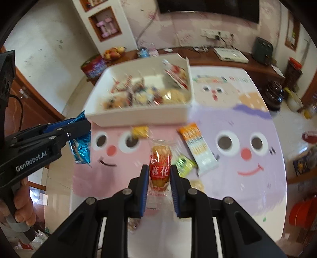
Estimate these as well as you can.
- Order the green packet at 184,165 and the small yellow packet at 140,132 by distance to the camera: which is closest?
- The closer one is the green packet.
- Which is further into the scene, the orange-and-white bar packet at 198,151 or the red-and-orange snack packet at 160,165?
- That's the orange-and-white bar packet.
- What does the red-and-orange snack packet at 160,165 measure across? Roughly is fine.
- Something like 2 cm.
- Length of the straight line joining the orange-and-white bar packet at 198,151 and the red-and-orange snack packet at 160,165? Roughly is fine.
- About 17 cm.
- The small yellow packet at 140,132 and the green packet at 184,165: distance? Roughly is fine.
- Approximately 14 cm.
